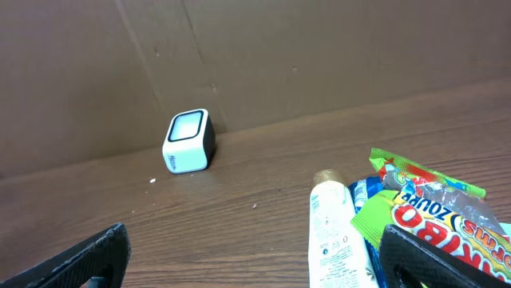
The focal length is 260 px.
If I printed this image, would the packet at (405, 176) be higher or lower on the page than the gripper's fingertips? In the image, the packet at (405, 176) appears higher than the gripper's fingertips.
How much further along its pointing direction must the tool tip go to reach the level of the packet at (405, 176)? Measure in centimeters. Around 16.1 centimeters forward.
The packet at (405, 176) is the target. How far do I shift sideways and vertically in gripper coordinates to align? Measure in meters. Go 0.159 meters right and 0.073 meters down.
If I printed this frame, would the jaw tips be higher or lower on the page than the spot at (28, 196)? In the frame, the jaw tips appear lower than the spot at (28, 196).
